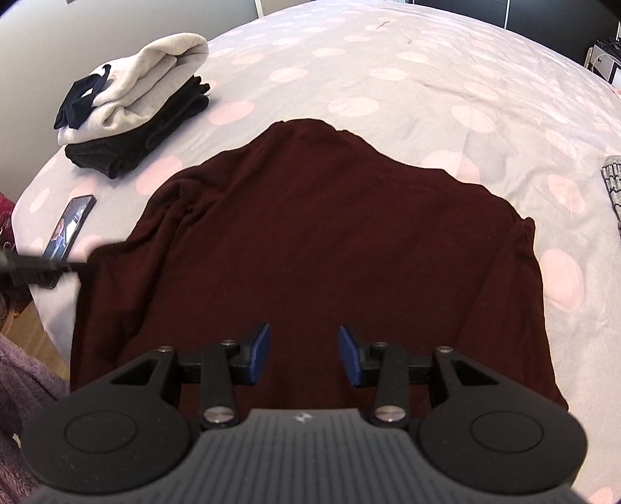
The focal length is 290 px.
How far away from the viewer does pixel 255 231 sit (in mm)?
268

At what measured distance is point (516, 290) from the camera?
0.648 feet

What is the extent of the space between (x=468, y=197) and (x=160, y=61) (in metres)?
0.44

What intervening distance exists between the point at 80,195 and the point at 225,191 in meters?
0.32

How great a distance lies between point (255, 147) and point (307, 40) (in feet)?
1.73

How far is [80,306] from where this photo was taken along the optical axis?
0.777 ft

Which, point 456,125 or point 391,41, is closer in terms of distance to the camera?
point 456,125

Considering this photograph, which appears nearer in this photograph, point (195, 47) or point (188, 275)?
point (188, 275)

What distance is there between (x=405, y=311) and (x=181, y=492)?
205 mm

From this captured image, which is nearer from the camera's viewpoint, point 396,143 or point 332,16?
point 396,143

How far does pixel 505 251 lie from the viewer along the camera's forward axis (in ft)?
0.70

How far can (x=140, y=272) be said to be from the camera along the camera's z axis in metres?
0.25

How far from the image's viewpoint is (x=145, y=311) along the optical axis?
0.24 m

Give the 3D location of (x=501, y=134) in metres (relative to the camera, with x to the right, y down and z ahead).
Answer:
(0.285, -0.186, 0.326)

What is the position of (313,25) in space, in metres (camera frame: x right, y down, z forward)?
(0.021, -0.743, 0.696)

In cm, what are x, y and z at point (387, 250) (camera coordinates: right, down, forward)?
(6.9, -0.9, 24.2)

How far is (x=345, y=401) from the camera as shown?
0.621ft

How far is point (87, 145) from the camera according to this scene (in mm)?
349

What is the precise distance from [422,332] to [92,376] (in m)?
0.29

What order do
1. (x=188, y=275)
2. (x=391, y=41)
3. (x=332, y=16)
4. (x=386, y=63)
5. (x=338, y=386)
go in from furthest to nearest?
(x=332, y=16), (x=391, y=41), (x=386, y=63), (x=188, y=275), (x=338, y=386)

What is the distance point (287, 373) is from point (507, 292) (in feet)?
0.62

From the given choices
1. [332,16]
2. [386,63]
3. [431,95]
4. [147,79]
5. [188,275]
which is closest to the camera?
[188,275]

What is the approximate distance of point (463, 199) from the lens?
260mm
